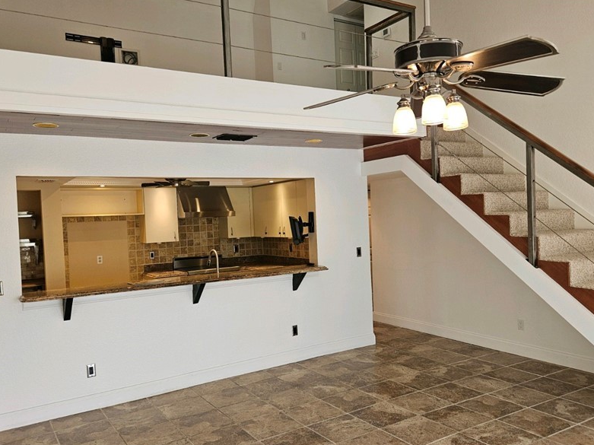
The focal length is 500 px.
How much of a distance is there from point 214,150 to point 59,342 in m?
2.29

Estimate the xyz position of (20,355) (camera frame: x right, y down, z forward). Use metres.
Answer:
(-2.30, 1.11, 4.18)

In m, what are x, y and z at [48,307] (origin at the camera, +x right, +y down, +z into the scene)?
(-2.13, 0.73, 4.31)

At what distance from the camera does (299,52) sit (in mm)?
7342

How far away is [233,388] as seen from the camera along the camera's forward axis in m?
4.83

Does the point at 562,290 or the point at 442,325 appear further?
the point at 442,325

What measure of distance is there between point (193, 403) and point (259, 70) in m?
4.78

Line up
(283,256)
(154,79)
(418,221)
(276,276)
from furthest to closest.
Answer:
(283,256) > (418,221) > (276,276) > (154,79)

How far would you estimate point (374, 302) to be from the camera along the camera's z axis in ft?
24.9

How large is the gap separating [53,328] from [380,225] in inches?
178

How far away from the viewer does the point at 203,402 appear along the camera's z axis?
14.7 feet

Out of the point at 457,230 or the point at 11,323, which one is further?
the point at 457,230

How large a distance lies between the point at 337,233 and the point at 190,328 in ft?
6.70

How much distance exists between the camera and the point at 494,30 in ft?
18.4

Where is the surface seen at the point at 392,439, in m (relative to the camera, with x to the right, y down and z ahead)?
(0.68, 1.54, 3.56)

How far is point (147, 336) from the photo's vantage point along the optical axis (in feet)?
15.7

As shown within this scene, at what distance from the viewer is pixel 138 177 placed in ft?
15.7

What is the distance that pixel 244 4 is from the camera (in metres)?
7.48

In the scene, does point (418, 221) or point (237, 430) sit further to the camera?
point (418, 221)

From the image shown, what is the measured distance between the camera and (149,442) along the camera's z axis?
373cm

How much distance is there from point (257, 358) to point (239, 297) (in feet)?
2.31

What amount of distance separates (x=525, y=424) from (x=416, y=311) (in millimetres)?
3139

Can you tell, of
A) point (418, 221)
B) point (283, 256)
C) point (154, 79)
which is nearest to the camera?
point (154, 79)
